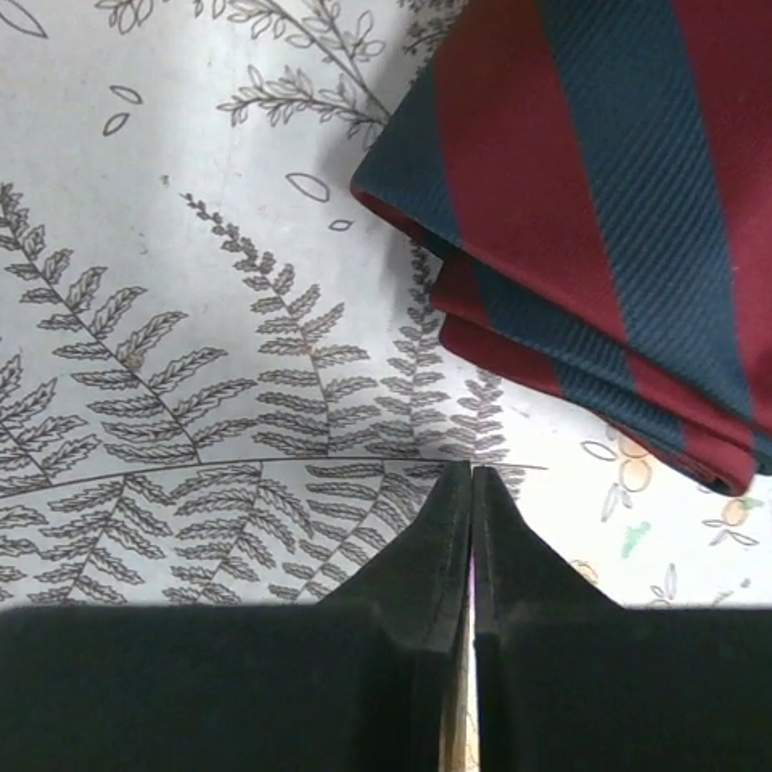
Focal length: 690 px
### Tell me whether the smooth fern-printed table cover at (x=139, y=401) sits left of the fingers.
yes

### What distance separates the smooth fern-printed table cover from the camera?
Around 12.5 centimetres.

